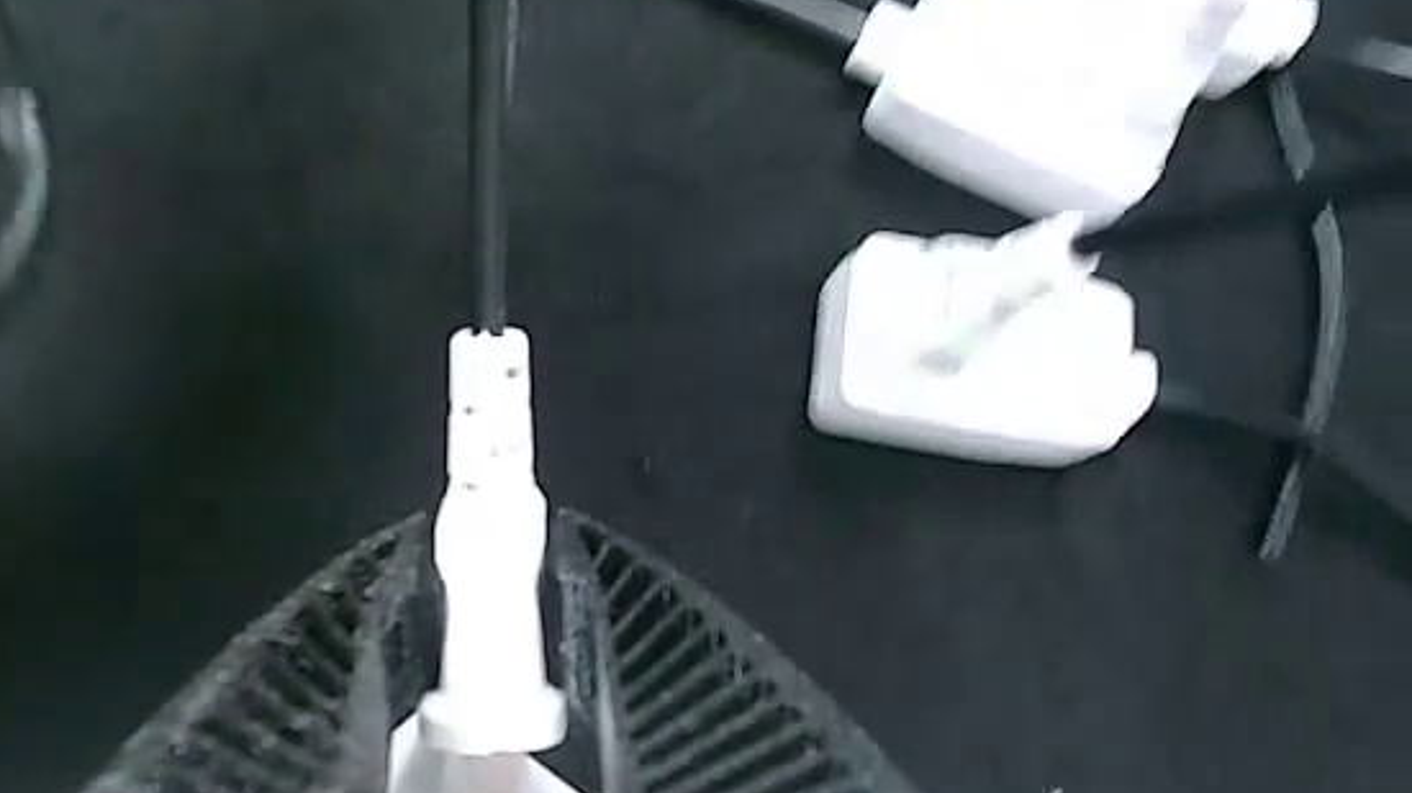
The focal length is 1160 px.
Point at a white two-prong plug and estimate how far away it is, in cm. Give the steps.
Position in the image: (981, 350)
Opposite edges: (817, 341), (1133, 341)
Size in the image = 1133 - 817 = 316 px
Actual size: about 5.2 cm
Distance = focal length * actual size / size in the image = 1160 * 5.2 / 316 = 19.1 cm
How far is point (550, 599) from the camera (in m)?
0.124
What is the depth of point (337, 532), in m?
0.189
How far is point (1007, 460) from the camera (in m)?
0.205
